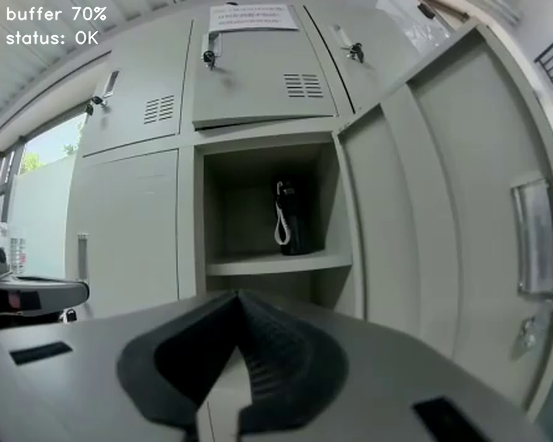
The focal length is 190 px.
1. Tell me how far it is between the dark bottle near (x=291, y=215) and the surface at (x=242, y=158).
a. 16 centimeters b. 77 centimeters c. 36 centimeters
a
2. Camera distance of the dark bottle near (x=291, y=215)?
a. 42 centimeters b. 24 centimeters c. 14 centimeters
a
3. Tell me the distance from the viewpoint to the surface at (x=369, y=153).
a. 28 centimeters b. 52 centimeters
a
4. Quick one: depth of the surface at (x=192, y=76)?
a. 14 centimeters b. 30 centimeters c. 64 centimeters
b
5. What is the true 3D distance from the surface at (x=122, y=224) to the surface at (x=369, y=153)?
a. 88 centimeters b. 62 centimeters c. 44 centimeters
c
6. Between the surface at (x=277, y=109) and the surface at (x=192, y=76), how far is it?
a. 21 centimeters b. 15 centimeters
a
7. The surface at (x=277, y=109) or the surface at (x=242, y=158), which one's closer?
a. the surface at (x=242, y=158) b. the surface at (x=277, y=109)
b
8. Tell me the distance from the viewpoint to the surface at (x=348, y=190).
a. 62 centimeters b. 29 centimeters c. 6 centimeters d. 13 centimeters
b
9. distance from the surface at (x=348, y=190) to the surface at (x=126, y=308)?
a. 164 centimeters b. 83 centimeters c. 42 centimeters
c
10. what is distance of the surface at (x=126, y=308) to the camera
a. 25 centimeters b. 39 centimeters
a
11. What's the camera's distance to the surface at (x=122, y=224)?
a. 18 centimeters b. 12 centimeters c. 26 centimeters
c
